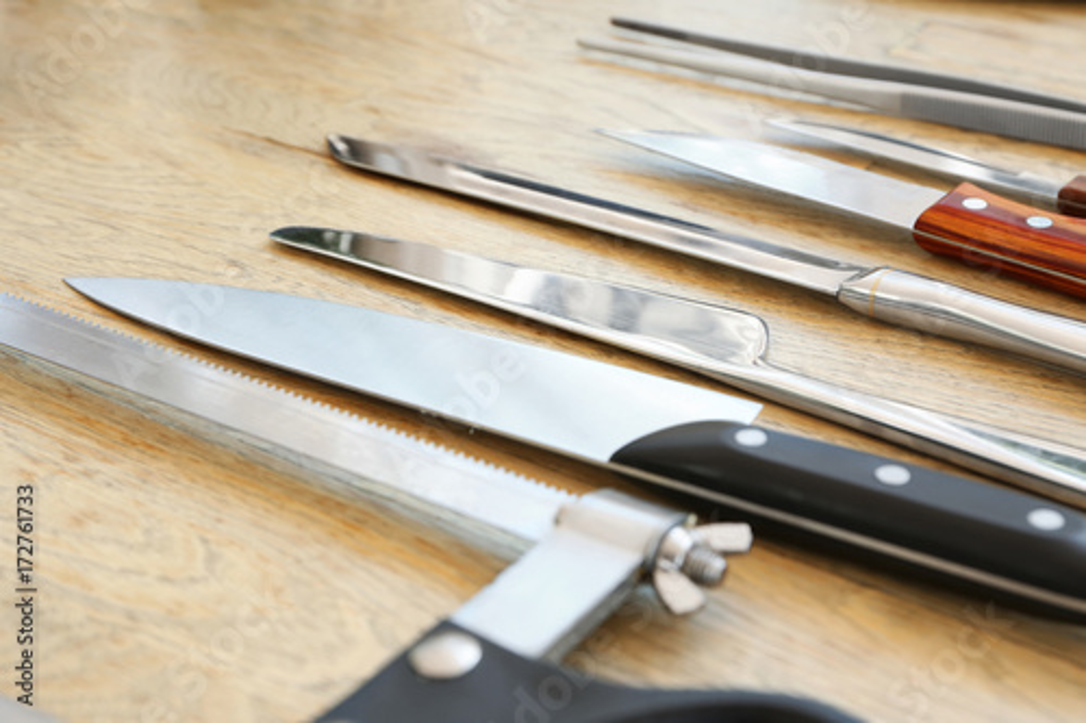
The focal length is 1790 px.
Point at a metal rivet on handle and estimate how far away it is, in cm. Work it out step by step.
Position in the image: (446, 654)
Edge pixels: (409, 661), (481, 648)
Apparent span = √((481 − 409)² + (661 − 648)²) = 73 px
True span ≈ 1.6 cm
Distance from the camera = focal length × true span / apparent span = 1790 × 1.6 / 73 = 39.2 cm
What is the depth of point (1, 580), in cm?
46.3
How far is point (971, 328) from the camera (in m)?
0.543
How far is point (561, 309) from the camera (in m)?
0.560
